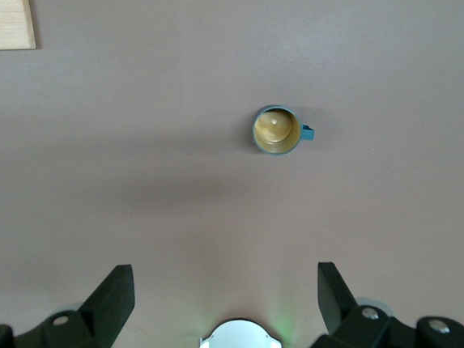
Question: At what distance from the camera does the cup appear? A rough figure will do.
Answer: 609 mm.

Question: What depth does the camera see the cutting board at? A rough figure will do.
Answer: 583 mm.

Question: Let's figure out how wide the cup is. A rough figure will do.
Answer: 96 mm.

